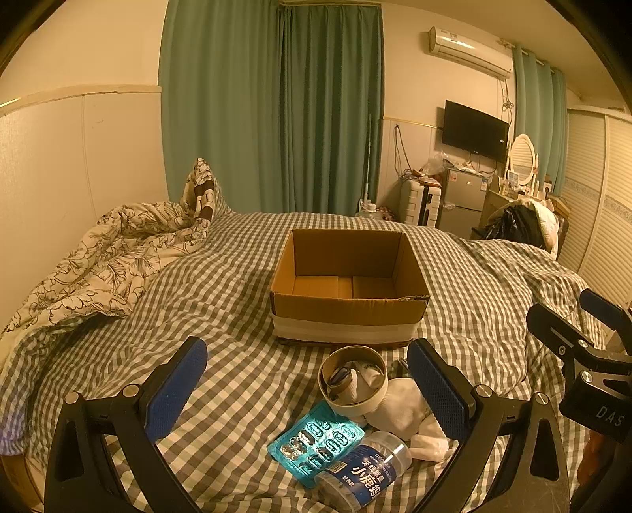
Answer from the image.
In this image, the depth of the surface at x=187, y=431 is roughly 16.7 cm.
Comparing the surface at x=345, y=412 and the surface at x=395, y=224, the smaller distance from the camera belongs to the surface at x=345, y=412.
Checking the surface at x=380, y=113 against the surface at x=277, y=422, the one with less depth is the surface at x=277, y=422.
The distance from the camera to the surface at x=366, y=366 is 26.8 cm.
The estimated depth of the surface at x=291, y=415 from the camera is 26.6 cm.
